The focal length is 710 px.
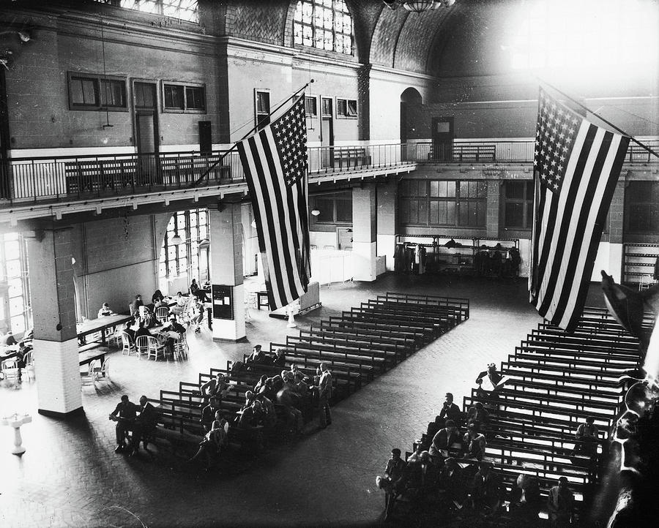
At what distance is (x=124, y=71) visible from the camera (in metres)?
20.6

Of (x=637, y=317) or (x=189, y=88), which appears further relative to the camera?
(x=189, y=88)

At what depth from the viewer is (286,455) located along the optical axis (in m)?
14.8

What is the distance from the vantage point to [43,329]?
56.1 ft

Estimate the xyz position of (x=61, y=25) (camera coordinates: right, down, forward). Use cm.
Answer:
(-689, -614, 1817)

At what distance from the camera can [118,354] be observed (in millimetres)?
22609

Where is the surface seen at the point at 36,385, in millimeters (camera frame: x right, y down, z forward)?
(-7236, 2998, 17516)

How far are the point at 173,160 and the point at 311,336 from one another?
6817 mm

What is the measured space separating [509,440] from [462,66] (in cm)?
3074

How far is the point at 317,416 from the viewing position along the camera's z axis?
1705cm

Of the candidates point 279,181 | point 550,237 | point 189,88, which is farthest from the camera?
point 189,88

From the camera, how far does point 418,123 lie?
39719 millimetres

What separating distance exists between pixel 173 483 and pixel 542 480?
6.80m

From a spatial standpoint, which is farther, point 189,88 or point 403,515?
point 189,88

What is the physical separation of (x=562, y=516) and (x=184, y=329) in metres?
14.8

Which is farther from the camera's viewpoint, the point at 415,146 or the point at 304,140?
the point at 415,146

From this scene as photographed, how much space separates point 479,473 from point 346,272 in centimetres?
2419

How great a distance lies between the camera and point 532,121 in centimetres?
3784

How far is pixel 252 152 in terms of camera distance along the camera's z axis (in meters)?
13.5

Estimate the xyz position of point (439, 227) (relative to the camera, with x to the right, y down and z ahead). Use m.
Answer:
(5.72, -1.88, 36.78)

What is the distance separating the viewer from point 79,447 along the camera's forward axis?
15320mm

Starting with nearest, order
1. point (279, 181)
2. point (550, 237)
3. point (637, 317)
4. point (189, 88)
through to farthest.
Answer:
point (637, 317), point (550, 237), point (279, 181), point (189, 88)

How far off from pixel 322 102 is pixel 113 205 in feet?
51.3
